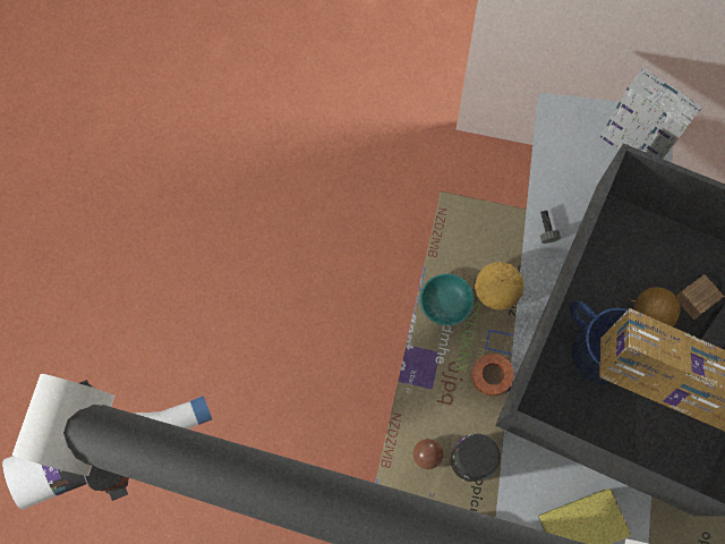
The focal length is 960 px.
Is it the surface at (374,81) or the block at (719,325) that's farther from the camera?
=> The surface at (374,81)
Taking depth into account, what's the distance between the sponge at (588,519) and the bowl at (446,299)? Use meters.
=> 0.37 m
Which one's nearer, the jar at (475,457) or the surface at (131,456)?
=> The surface at (131,456)
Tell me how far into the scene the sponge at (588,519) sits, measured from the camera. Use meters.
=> 1.33 m
